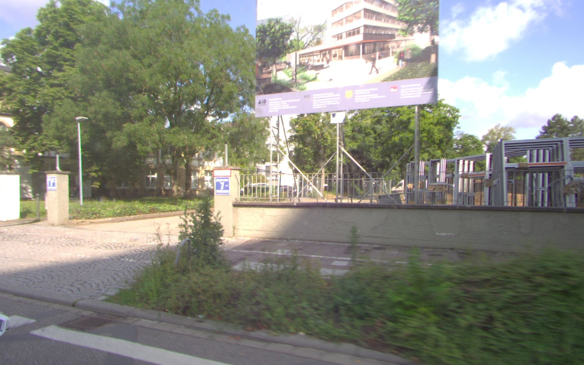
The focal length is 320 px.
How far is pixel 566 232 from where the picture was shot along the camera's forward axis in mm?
6455

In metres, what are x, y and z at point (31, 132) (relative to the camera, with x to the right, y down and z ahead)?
(-20.05, -3.72, 25.18)

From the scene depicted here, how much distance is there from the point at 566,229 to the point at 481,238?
1516 millimetres

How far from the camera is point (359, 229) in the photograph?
315 inches

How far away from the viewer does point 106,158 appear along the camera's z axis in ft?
75.2

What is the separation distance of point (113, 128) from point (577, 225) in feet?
74.4

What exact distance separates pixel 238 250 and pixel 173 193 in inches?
1082

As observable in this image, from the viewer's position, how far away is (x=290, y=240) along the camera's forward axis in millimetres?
8713

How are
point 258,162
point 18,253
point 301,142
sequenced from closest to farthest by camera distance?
point 18,253 → point 258,162 → point 301,142

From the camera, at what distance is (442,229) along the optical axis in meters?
7.29

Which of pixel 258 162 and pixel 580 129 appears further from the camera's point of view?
pixel 580 129

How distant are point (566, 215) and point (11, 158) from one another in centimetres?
3161

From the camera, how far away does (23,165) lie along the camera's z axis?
26.6 metres

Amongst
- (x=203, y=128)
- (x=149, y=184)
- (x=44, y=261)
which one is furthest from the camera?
(x=149, y=184)

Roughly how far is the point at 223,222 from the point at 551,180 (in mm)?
8460

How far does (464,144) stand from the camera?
2936 inches

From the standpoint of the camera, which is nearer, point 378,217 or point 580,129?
point 378,217

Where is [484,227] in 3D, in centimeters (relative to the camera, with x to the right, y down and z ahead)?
(422, 95, 699)

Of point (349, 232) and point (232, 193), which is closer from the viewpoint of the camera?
point (349, 232)

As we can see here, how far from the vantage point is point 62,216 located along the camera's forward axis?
1254cm

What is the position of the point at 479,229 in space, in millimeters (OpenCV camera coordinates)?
(4118, 993, 7028)

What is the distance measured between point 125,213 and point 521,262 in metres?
14.2

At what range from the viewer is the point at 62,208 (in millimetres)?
12536
